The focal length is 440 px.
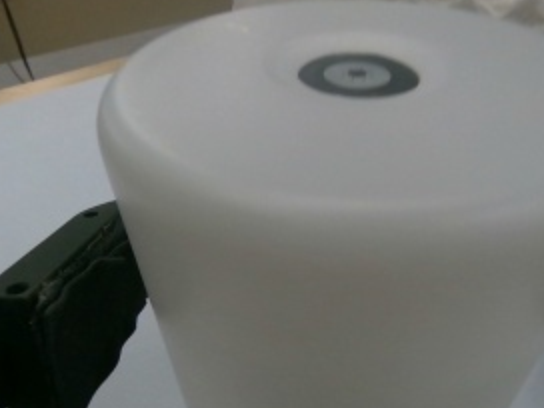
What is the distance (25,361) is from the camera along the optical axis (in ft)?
0.225

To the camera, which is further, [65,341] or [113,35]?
[113,35]

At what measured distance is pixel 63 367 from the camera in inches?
2.79

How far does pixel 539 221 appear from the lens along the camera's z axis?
41 mm

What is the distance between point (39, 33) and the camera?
138.3cm

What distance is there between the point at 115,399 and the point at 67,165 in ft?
0.548

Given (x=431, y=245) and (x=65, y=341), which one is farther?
(x=65, y=341)

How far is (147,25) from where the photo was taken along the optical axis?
61.67 inches

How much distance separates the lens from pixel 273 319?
48mm

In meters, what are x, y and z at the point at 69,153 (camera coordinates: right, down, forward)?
(-0.130, -0.033, 0.286)

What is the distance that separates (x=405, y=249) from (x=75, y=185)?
252mm

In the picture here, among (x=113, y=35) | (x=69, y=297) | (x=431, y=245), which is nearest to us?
(x=431, y=245)

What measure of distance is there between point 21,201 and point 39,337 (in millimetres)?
211

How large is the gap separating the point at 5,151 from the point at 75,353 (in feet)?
0.878

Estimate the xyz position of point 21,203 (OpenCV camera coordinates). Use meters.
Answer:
(-0.138, 0.000, 0.247)

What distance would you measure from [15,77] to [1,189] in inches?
55.76

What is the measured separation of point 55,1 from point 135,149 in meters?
1.588

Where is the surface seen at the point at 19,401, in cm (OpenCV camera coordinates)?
(-4.1, 3.2, 7.1)

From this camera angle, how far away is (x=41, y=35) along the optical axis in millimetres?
1390

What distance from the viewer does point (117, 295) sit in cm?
8.2

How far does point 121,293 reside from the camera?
8.2 centimetres

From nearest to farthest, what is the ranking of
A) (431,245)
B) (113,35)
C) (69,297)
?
1. (431,245)
2. (69,297)
3. (113,35)

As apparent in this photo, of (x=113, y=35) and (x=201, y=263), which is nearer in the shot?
(x=201, y=263)
